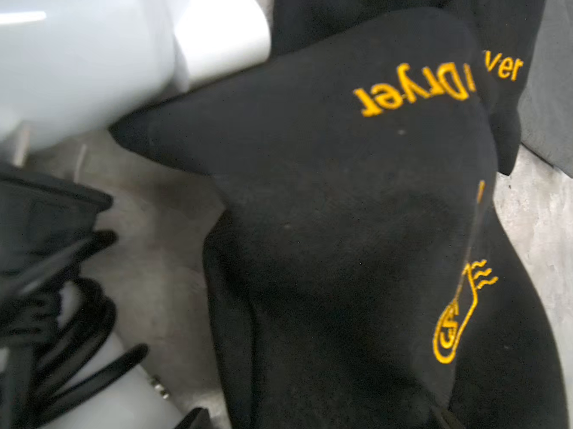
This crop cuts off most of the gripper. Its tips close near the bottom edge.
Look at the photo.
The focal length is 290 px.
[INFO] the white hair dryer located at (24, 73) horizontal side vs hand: Left
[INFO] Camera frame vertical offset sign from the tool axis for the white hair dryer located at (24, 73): Up
